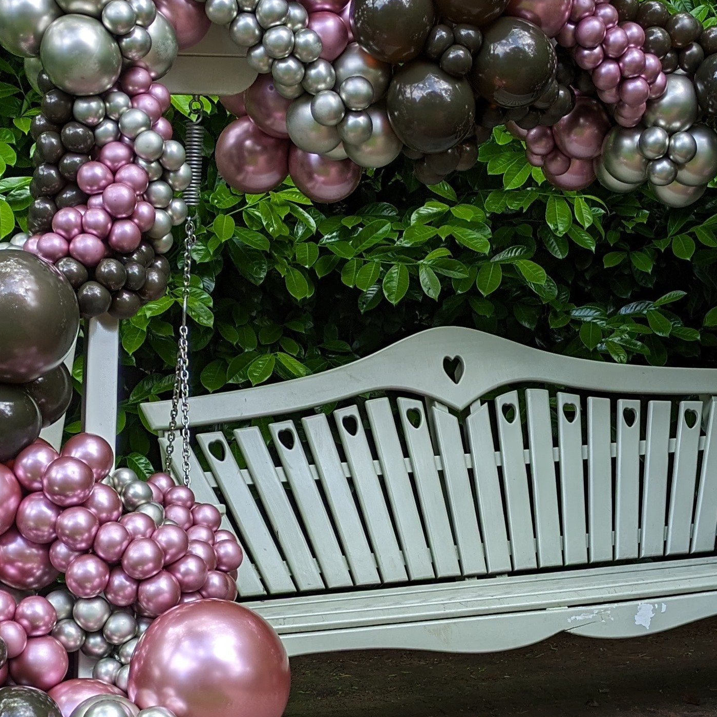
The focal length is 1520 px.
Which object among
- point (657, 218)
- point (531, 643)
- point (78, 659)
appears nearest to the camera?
point (78, 659)

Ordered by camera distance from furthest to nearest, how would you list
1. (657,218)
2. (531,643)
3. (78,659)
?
(657,218) > (531,643) > (78,659)

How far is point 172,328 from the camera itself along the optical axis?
477cm

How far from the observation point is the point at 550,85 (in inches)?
161

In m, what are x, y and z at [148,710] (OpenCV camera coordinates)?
(-0.47, 0.79, 3.51)

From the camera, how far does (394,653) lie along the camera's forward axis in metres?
5.71

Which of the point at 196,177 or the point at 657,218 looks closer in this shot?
the point at 196,177

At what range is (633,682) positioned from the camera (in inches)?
204

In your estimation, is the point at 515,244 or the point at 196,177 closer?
the point at 196,177

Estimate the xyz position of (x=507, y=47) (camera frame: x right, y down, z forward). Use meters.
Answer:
(0.38, -0.80, 3.86)

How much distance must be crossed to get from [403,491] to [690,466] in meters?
1.07

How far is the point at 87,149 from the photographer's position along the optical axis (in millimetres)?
3793

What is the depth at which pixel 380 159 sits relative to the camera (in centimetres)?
397

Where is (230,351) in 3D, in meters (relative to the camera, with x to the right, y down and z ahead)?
(-0.42, -0.03, 5.05)

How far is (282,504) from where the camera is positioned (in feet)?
15.5

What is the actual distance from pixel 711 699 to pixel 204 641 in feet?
6.82

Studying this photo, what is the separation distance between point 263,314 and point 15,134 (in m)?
1.02

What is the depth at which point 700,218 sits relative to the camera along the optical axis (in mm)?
5537

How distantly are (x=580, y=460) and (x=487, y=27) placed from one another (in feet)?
5.66

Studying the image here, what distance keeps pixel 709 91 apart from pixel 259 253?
150 centimetres

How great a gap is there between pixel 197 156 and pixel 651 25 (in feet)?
4.33

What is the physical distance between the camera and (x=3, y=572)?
368 cm

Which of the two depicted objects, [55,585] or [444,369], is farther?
[444,369]
